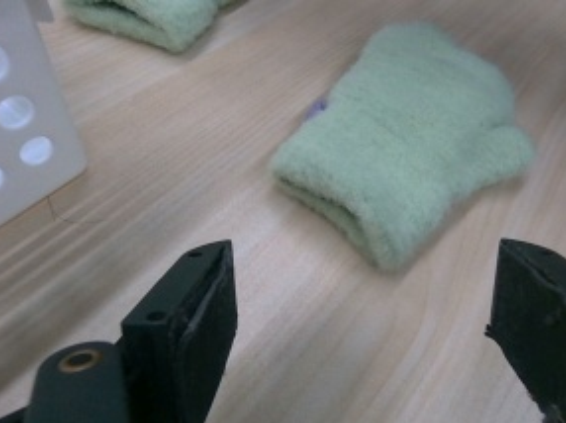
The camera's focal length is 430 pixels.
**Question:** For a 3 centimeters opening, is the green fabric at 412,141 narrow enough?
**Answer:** no

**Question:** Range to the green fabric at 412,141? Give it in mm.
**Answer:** ~160 millimeters

